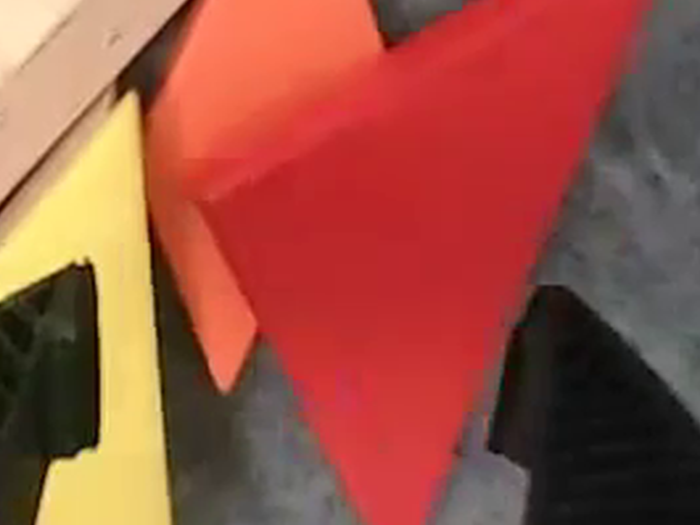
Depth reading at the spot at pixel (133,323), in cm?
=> 15.9 centimeters.
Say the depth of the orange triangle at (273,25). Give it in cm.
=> 15.2 centimeters.
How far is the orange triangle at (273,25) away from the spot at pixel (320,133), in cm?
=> 1.6 centimeters.
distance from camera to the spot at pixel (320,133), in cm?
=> 14.8 centimeters.
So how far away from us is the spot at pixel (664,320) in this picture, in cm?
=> 18.5 centimeters.
